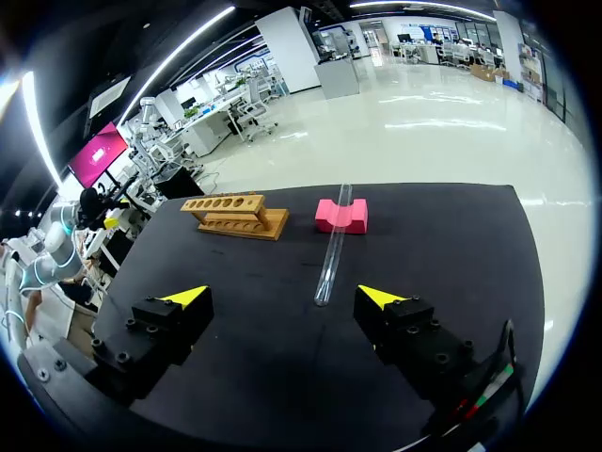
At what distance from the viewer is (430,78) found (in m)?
2.71

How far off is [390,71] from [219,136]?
4.51 meters

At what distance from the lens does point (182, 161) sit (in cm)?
345.3

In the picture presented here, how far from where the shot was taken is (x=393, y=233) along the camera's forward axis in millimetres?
283

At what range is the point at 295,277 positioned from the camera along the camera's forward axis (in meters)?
0.30

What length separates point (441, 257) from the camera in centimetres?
22.1

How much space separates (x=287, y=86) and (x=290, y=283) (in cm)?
540.2

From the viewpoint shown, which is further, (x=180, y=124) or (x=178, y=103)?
(x=178, y=103)

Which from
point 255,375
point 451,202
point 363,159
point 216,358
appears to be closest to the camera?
point 255,375

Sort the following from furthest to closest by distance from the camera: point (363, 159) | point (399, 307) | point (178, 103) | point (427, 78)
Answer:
point (178, 103) → point (427, 78) → point (363, 159) → point (399, 307)

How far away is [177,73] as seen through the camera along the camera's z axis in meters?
4.16

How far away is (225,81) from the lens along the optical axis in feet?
12.00

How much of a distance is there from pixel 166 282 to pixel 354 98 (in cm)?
384.2

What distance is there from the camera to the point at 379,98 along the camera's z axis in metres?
2.68

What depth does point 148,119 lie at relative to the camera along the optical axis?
1.98 m

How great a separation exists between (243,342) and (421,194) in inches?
15.41

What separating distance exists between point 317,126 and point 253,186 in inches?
53.13

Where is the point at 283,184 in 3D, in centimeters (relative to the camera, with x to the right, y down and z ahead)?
(-5.2, -35.0, 195.3)

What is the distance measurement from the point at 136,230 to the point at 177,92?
17.144 feet

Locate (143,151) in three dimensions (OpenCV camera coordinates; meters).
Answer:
(-2.299, -1.080, 2.392)

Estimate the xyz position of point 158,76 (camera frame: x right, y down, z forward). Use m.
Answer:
(-3.634, -3.980, 3.544)

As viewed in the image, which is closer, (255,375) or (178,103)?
(255,375)
